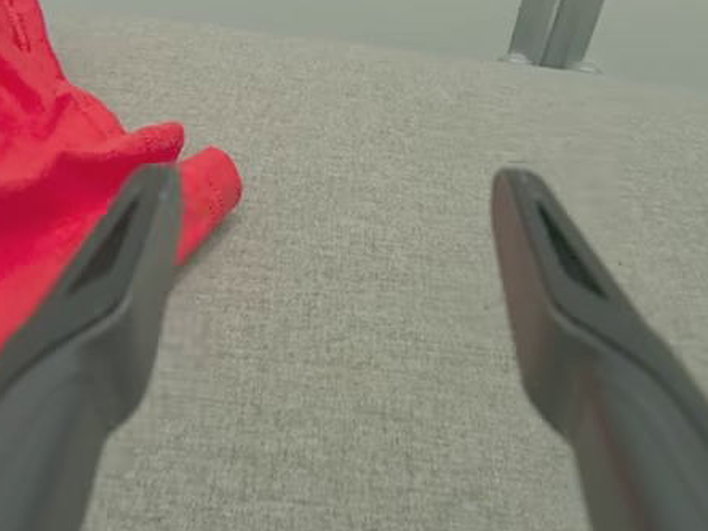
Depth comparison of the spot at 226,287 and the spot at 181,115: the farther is the spot at 181,115.
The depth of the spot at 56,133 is 29 centimetres.
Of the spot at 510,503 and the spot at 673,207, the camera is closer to the spot at 510,503.
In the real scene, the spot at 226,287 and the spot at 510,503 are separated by 11 centimetres, point to point.
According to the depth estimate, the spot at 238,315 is 25 centimetres from the camera.
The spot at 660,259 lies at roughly 30 centimetres from the camera.
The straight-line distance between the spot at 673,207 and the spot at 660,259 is 4 centimetres.
